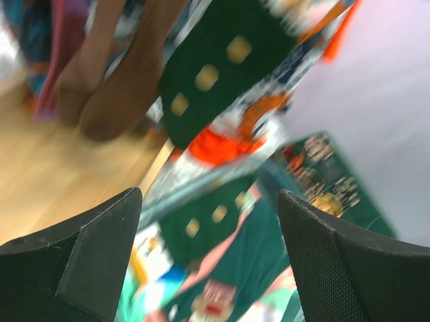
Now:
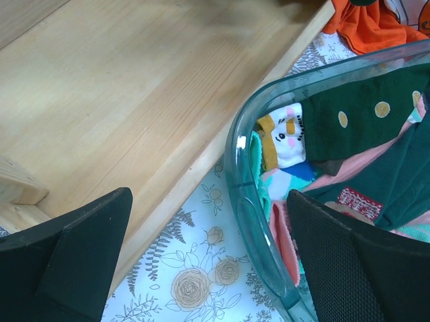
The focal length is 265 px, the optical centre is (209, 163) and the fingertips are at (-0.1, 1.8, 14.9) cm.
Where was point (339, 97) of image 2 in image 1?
[187, 209]
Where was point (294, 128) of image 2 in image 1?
[156, 243]
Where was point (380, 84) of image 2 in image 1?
[216, 193]
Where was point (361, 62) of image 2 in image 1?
[201, 179]
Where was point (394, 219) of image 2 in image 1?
[252, 294]
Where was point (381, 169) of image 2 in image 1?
[229, 259]
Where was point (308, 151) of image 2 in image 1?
[175, 256]
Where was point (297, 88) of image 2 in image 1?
[150, 214]
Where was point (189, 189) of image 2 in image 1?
out of view
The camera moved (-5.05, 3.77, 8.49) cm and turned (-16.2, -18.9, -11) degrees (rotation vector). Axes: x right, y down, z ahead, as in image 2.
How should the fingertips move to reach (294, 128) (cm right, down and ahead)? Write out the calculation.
Match in image 1: (156, 243)
Lens distortion: small
Without the rotation = (156, 243) rotated by (16.2, 18.9, 11) degrees = (238, 162)
Shift in x = 238 - 294 = -56 px
Pixels from centre = 238 - 209 = 29 px
Depth = (focal length · move right - pixels from centre · move ahead) / shift = (265 · (-5.05) - 29 · 8.49) / (-56) = (-1338.25 - 246.21) / (-56) = -1584.46 / (-56) = 28.3 cm
Right of the camera = (x - centre x) · depth / focal length = (294 - 209) · 28.3 / 265 = 9.1 cm
Down from the camera = (y - centre y) · depth / focal length = (128 - 163) · 28.3 / 265 = -3.7 cm
From the fingertips = (right, down, depth) - fingertips = (9.1, -3.7, 28.3) - (-0.1, 1.8, 14.9) = (9.2, -5.5, 13.4) cm
Would closing now pinch that exact spot? no
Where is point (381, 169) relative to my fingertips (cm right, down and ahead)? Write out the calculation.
Match in image 1: (229, 259)
Lens distortion: small
Without the rotation = (229, 259) rotated by (16.2, 18.9, 11) degrees = (306, 194)
Shift in x = 306 - 381 = -75 px
Pixels from centre = 306 - 209 = 97 px
Depth = (focal length · move right - pixels from centre · move ahead) / shift = (265 · (-5.05) - 97 · 8.49) / (-75) = (-1338.25 - 823.53) / (-75) = -2161.78 / (-75) = 28.8 cm
Right of the camera ≈ 18.9 cm
Down from the camera ≈ 0.7 cm
From the fingertips = (right, down, depth) - fingertips = (18.9, 0.7, 28.8) - (-0.1, 1.8, 14.9) = (19.0, -1.1, 13.9) cm
Would closing now pinch that exact spot? no
